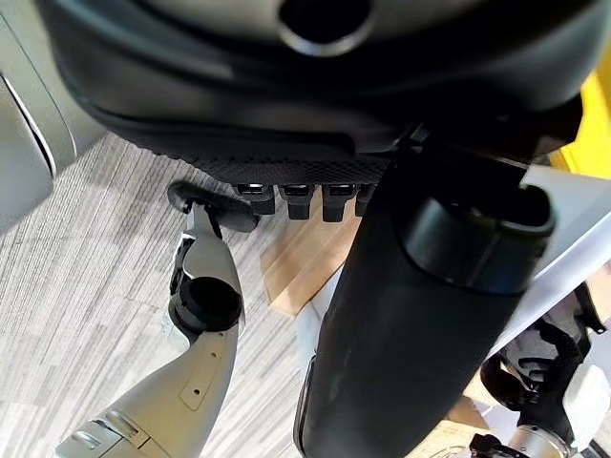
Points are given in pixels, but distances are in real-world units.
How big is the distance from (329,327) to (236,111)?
5.0 centimetres

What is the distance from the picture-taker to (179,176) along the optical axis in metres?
0.595

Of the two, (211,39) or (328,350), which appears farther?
(328,350)

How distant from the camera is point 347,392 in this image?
2.70 inches

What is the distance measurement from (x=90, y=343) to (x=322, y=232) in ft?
2.317

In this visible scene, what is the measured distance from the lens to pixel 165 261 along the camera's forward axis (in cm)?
68.5

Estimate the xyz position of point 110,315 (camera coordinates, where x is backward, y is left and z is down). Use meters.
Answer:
(-0.736, 0.536, 0.179)

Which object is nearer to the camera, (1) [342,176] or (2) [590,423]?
(1) [342,176]

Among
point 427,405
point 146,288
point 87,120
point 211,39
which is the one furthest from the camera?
point 146,288

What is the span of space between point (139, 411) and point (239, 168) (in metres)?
0.272

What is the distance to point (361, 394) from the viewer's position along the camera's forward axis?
6.8 centimetres

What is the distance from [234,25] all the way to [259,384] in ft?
3.483

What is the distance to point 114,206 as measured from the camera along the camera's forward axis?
600 mm

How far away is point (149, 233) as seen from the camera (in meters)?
0.642

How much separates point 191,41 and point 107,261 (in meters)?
0.781

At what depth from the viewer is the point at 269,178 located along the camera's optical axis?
0.091 meters

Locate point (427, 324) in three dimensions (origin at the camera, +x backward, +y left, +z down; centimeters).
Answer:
(-5.5, -2.0, 1.5)

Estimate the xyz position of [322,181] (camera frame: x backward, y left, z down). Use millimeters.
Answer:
(-84, -1, -19)

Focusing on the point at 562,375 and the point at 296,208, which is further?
the point at 562,375

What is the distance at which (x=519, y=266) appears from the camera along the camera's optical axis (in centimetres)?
4.8

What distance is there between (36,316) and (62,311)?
0.061 metres

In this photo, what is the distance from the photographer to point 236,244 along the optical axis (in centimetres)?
69.2

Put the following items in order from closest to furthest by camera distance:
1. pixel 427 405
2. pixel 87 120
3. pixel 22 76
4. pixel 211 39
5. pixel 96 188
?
pixel 211 39 → pixel 427 405 → pixel 22 76 → pixel 87 120 → pixel 96 188
